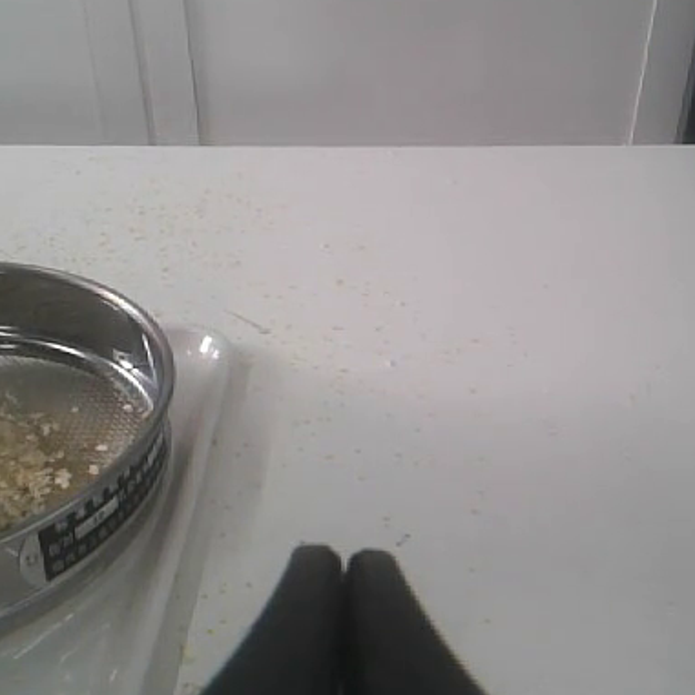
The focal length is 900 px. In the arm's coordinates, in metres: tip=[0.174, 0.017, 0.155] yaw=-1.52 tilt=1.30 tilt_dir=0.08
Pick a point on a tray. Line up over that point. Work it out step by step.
Tray: at (126, 664)
Spot straight below the gripper: below the image
Offset right in the image ≈ -0.088 m
Offset up in the image ≈ 0.119 m
Image right, in the arm's axes = (cos(yaw), sin(yaw)) = (cos(-1.52), sin(-1.52)) = (0.051, -0.999)
Image up, in the arm's axes = (-sin(yaw), cos(yaw)) = (0.999, 0.051)
Move = offset right × image right + offset up × image up = -0.088 × (0.051, -0.999) + 0.119 × (0.999, 0.051) = (0.114, 0.094) m
Target = tip + move = (0.174, 0.017) + (0.114, 0.094) = (0.288, 0.111) m
Distance to move = √(0.114² + 0.094²) = 0.148 m
Already lined up (within 0.02 m)? 0.148 ≥ 0.02, so no
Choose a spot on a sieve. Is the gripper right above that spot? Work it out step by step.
Sieve: at (112, 502)
Spot straight below the gripper: below the image
Offset right in the image ≈ -0.097 m
Offset up in the image ≈ 0.169 m
Image right, in the arm's axes = (cos(yaw), sin(yaw)) = (cos(-1.52), sin(-1.52)) = (0.051, -0.999)
Image up, in the arm's axes = (-sin(yaw), cos(yaw)) = (0.999, 0.051)
Move = offset right × image right + offset up × image up = -0.097 × (0.051, -0.999) + 0.169 × (0.999, 0.051) = (0.164, 0.106) m
Target = tip + move = (0.174, 0.017) + (0.164, 0.106) = (0.338, 0.123) m
Distance to move = √(0.164² + 0.106²) = 0.195 m
Lined up (within 0.02 m)? 0.195 ≥ 0.02, so no
